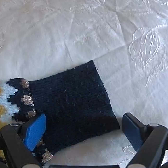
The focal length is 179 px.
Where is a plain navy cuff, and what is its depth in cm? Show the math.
Pixel: (75, 107)
Endpoints: (58, 73), (83, 140)
Apparent size = √((83 - 58)² + (140 - 73)²) = 72 px
Physical size ≈ 6.8 cm
Distance = focal length · physical size / apparent size = 179 · 6.8 / 72 = 16.9 cm
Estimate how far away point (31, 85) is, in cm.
16.4
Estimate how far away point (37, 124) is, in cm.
11.3
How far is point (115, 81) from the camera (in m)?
0.17
